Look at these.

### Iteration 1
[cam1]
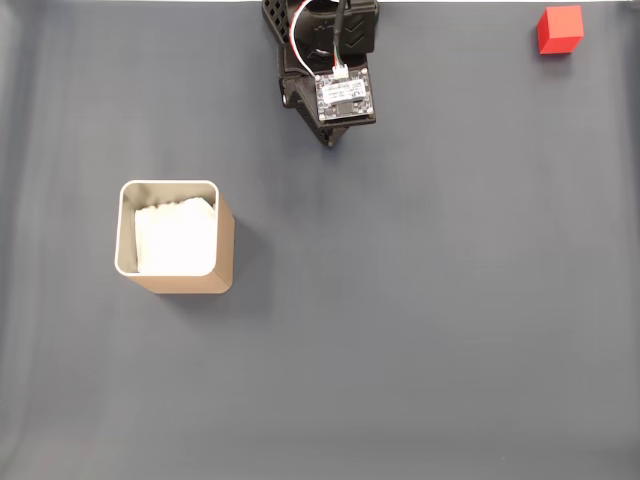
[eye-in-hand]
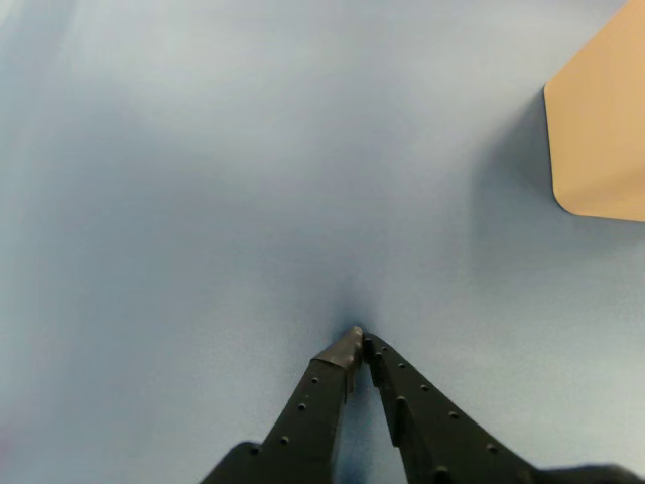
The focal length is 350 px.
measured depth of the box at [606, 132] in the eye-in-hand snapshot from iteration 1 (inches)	4.8

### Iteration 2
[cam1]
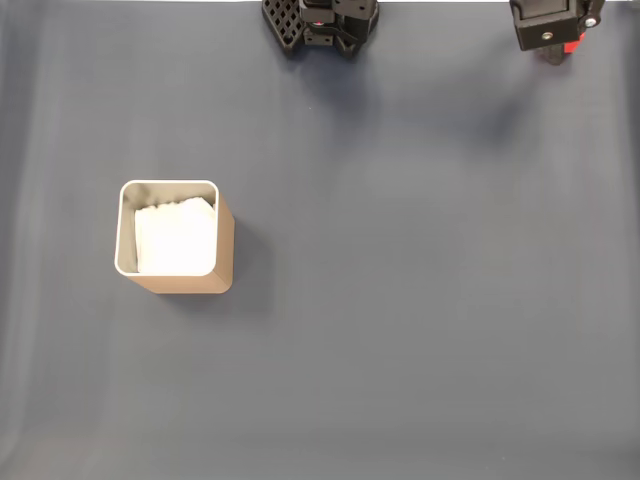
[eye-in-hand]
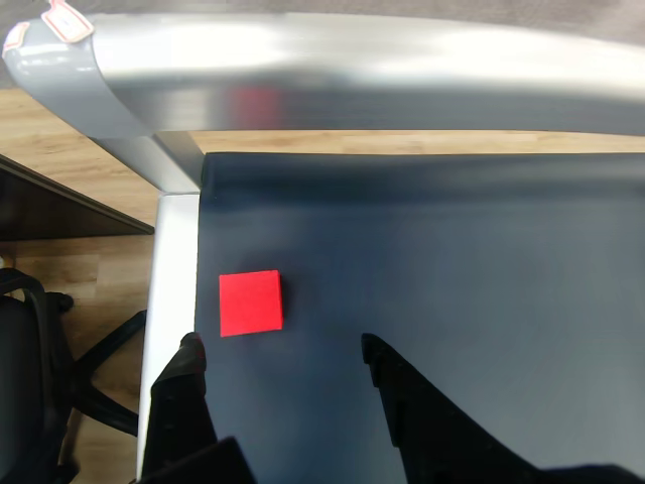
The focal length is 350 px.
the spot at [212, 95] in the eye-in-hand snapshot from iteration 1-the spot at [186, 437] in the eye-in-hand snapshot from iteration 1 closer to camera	spot at [186, 437] in the eye-in-hand snapshot from iteration 1

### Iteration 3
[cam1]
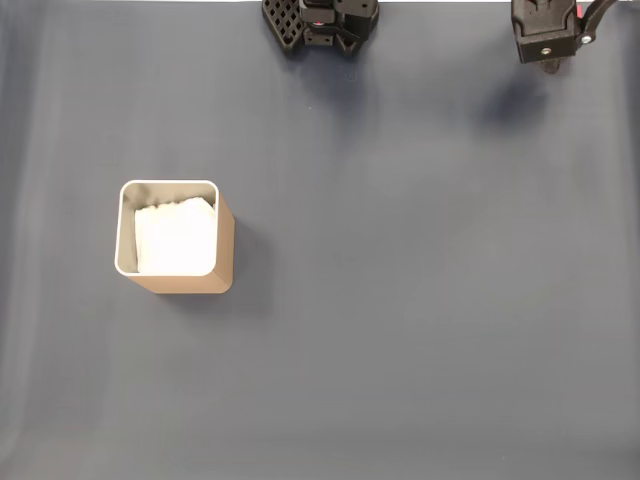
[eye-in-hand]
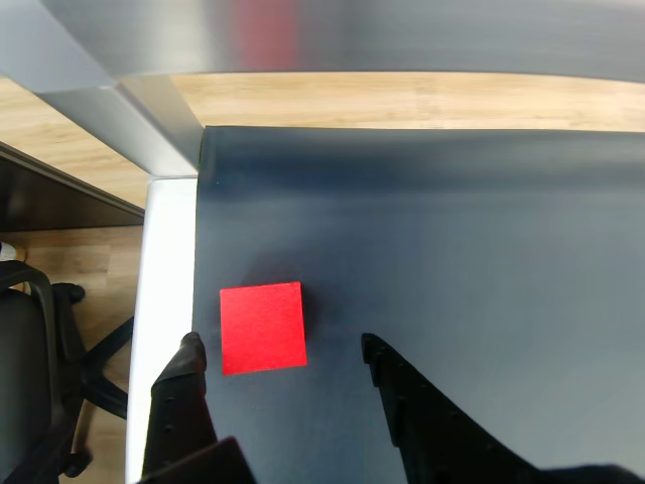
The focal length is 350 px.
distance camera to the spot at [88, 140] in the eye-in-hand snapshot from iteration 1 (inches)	6.8
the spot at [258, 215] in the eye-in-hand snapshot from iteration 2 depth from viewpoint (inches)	8.6
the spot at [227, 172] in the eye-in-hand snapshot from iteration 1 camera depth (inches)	6.4
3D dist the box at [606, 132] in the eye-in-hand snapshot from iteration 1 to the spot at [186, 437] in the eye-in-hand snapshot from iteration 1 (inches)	7.6
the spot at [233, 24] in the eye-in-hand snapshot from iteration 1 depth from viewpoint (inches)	7.1
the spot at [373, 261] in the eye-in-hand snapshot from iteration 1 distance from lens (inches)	5.9
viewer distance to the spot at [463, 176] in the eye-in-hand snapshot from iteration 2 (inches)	9.0
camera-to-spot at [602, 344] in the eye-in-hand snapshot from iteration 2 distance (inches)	8.3
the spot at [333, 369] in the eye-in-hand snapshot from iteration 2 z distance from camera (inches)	8.0
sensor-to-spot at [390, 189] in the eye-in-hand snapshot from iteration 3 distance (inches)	7.7
